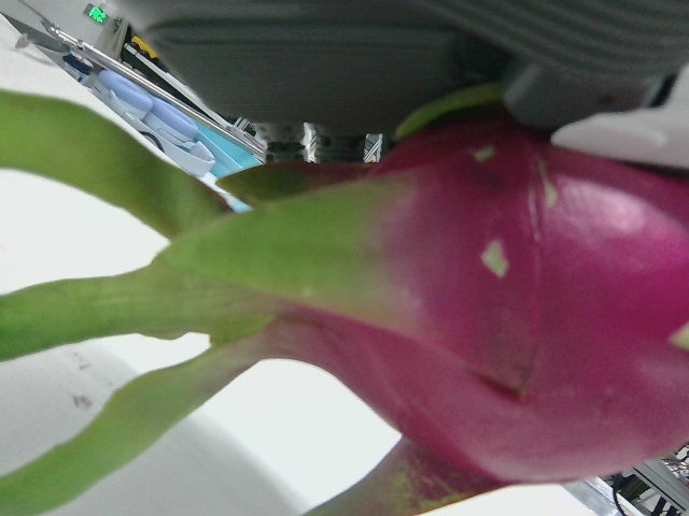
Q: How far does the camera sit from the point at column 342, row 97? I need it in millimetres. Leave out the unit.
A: 86
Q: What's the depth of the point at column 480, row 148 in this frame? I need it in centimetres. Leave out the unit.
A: 7.9
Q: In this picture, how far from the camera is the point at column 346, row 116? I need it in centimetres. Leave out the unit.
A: 9.3
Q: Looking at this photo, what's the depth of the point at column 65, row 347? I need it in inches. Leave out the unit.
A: 7.6
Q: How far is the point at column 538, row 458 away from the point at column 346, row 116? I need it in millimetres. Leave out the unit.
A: 70
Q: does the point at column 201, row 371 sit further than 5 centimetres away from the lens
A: yep
